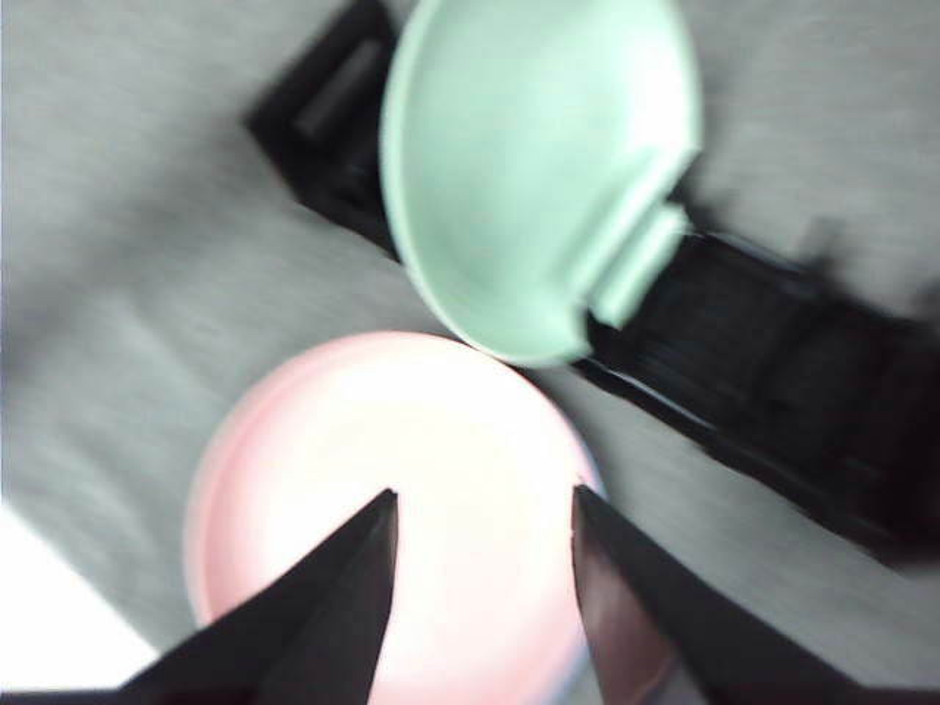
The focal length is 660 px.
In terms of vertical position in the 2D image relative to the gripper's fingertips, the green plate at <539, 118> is further up.
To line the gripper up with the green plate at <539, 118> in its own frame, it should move 2.8cm to the right and 6.1cm up.
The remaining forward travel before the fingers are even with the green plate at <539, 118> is 24.3cm.
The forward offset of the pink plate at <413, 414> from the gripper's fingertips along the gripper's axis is 23.5cm.
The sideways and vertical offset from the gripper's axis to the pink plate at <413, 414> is 3.9cm to the left and 9.9cm down.
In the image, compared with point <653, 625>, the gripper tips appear higher.
